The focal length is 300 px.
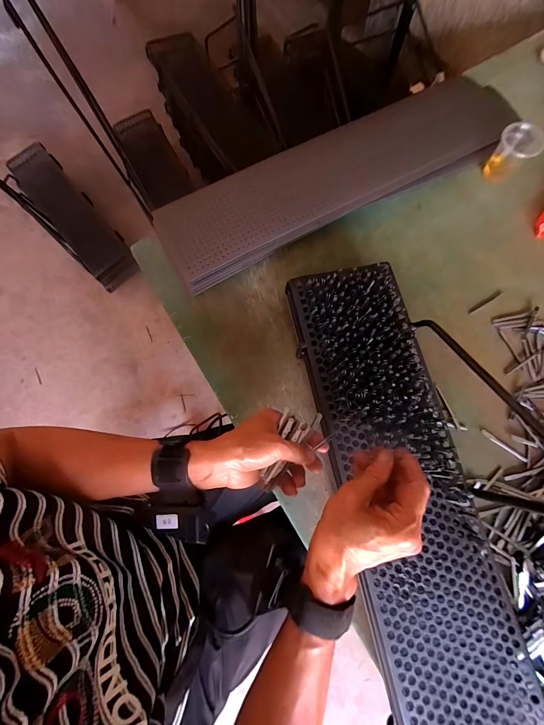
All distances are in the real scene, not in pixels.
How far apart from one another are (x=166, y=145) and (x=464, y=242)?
1.214 meters

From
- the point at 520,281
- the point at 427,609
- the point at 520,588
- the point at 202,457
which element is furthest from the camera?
the point at 520,281

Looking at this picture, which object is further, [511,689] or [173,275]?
[173,275]

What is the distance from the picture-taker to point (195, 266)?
450mm

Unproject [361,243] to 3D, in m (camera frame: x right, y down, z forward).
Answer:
(0.150, -0.198, 0.502)

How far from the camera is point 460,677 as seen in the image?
0.975ft

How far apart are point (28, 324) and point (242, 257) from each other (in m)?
1.037

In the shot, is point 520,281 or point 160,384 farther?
point 160,384

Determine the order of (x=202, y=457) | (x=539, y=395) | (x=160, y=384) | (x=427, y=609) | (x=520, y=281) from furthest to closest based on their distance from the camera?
(x=160, y=384)
(x=520, y=281)
(x=539, y=395)
(x=427, y=609)
(x=202, y=457)

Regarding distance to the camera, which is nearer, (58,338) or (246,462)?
(246,462)

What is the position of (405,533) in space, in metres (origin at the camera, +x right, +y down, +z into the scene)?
(0.099, 0.127, 0.223)

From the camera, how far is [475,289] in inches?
18.90

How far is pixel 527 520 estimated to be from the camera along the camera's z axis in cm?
38.5

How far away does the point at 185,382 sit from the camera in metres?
1.023

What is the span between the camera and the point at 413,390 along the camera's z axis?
355 mm

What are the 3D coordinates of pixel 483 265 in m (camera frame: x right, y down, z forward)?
(0.347, -0.159, 0.494)

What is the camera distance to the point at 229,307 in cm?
46.2

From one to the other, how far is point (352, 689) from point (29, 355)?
138.9cm

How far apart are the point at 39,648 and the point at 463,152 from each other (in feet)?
2.577

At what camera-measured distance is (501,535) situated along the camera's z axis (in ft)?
1.263

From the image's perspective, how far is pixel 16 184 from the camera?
1017 millimetres

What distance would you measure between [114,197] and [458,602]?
1.667 meters

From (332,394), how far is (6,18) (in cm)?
208.4
